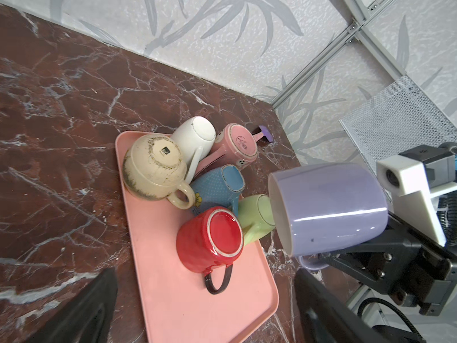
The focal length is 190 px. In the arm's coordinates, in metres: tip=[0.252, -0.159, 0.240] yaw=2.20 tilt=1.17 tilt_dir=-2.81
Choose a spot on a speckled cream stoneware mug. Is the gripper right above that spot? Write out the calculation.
Speckled cream stoneware mug: at (154, 163)
Spot straight below the gripper: (106, 304)
Error right in the image ≈ 0.004 m
Error up in the image ≈ 0.157 m
Image right, in the arm's axes = (cos(yaw), sin(yaw)) = (cos(2.20), sin(2.20)) = (-0.589, 0.808)
Image up, in the arm's axes = (-sin(yaw), cos(yaw)) = (-0.808, -0.589)
Move = error right · image right + error up · image up = 0.004 · (-0.589, 0.808) + 0.157 · (-0.808, -0.589) = (-0.129, -0.089) m
New position = tip + move = (0.252, -0.159) + (-0.129, -0.089) = (0.123, -0.248) m
Distance to move = √((-0.129)² + (-0.089)²) = 0.157 m
Lined up (within 0.02 m)? 0.157 ≥ 0.02, so no
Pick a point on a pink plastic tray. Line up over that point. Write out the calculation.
Pink plastic tray: at (186, 315)
Spot straight below the gripper: (106, 304)
Error right in the image ≈ 0.118 m
Error up in the image ≈ -0.012 m
Image right, in the arm's axes = (cos(yaw), sin(yaw)) = (cos(2.20), sin(2.20)) = (-0.589, 0.808)
Image up, in the arm's axes = (-sin(yaw), cos(yaw)) = (-0.808, -0.589)
Move = error right · image right + error up · image up = 0.118 · (-0.589, 0.808) + (-0.012) · (-0.808, -0.589) = (-0.060, 0.102) m
New position = tip + move = (0.252, -0.159) + (-0.060, 0.102) = (0.192, -0.057) m
Distance to move = √((-0.060)² + 0.102²) = 0.118 m
Lined up before the move (within 0.02 m)? 0.118 ≥ 0.02, so no
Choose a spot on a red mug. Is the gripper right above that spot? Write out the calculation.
Red mug: at (209, 238)
Spot straight below the gripper: (106, 304)
Error right in the image ≈ 0.102 m
Error up in the image ≈ 0.073 m
Image right, in the arm's axes = (cos(yaw), sin(yaw)) = (cos(2.20), sin(2.20)) = (-0.589, 0.808)
Image up, in the arm's axes = (-sin(yaw), cos(yaw)) = (-0.808, -0.589)
Move = error right · image right + error up · image up = 0.102 · (-0.589, 0.808) + 0.073 · (-0.808, -0.589) = (-0.119, 0.039) m
New position = tip + move = (0.252, -0.159) + (-0.119, 0.039) = (0.133, -0.120) m
Distance to move = √((-0.119)² + 0.039²) = 0.125 m
Lined up (within 0.02 m)? 0.125 ≥ 0.02, so no
